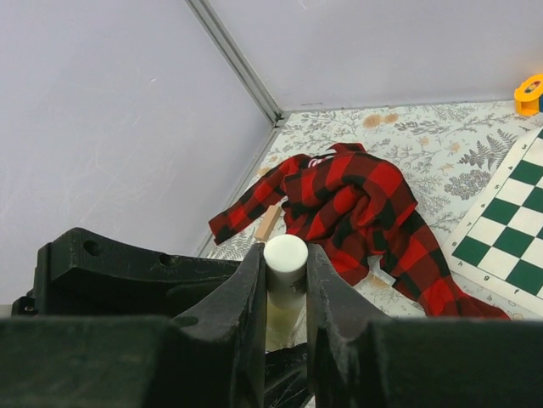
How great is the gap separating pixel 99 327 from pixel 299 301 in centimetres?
11.2

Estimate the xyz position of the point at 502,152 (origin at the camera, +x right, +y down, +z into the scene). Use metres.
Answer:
(0.364, -0.081, 0.558)

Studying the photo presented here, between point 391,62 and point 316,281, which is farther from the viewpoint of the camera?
point 391,62

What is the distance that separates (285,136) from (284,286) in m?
0.780

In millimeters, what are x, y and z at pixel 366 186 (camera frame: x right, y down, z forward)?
(119, -22, 458)

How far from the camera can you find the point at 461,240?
509mm

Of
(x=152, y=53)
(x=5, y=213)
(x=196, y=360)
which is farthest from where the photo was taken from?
(x=152, y=53)

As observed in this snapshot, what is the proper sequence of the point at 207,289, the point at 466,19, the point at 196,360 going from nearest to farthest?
the point at 196,360 → the point at 207,289 → the point at 466,19

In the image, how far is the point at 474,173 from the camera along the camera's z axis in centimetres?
56.3

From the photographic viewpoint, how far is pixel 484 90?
637 mm

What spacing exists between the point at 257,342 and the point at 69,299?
8.7cm

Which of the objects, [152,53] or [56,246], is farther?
[152,53]

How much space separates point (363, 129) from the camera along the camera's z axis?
2.481 feet

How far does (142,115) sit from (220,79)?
0.711 ft

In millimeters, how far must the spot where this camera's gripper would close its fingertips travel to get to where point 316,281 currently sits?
46

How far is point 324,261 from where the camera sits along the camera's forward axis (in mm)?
123

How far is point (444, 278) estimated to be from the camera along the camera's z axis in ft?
1.475

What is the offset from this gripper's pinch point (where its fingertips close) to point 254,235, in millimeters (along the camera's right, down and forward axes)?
(-38, 42, 571)

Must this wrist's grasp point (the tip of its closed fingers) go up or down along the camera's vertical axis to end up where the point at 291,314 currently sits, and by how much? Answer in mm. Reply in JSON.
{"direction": "down", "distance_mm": 24}

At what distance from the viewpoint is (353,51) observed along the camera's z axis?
2.331 feet

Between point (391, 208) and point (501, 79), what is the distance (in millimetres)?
348

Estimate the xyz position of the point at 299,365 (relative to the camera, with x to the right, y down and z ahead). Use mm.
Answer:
(11, 64, 145)

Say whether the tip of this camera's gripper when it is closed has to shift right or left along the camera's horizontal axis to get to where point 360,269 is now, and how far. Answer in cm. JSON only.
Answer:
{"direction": "right", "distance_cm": 11.9}

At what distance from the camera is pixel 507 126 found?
1.913 ft

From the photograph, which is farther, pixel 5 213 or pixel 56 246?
pixel 5 213

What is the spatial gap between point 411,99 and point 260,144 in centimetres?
40.2

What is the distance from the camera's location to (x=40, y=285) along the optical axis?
0.136m
